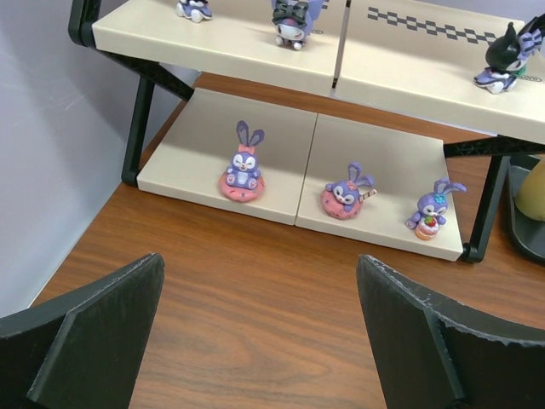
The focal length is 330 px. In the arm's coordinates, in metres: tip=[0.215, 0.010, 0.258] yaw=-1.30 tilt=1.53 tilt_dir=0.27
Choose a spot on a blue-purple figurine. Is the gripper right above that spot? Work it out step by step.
Blue-purple figurine: pixel (294, 17)
Going straight down, the gripper lands at: (246, 384)
Offset right in the picture ≈ 0.022 m
Offset up in the picture ≈ 0.235 m
Picture right, in the arm's axes = (cos(yaw), sin(yaw)) = (cos(-1.30), sin(-1.30)) = (0.267, -0.964)
Picture up, in the arm's axes = (-sin(yaw), cos(yaw)) = (0.964, 0.267)
Move = offset right × picture right + offset up × picture up = 0.022 × (0.267, -0.964) + 0.235 × (0.964, 0.267) = (0.232, 0.042) m
Target = tip + move = (0.215, 0.010) + (0.232, 0.042) = (0.447, 0.052) m
Distance to move = √(0.232² + 0.042²) = 0.236 m
Lined up (within 0.02 m)? 0.236 ≥ 0.02, so no
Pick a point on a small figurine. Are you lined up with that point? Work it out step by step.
Small figurine: pixel (427, 221)
Going straight down, the gripper lands at: (246, 384)
Offset right in the picture ≈ 0.223 m
Offset up in the picture ≈ 0.183 m
Picture right, in the arm's axes = (cos(yaw), sin(yaw)) = (cos(-1.30), sin(-1.30)) = (0.267, -0.964)
Picture up, in the arm's axes = (-sin(yaw), cos(yaw)) = (0.964, 0.267)
Move = offset right × picture right + offset up × picture up = 0.223 × (0.267, -0.964) + 0.183 × (0.964, 0.267) = (0.236, -0.166) m
Target = tip + move = (0.215, 0.010) + (0.236, -0.166) = (0.451, -0.156) m
Distance to move = √(0.236² + (-0.166)²) = 0.289 m
Lined up (within 0.02 m)? 0.289 ≥ 0.02, so no
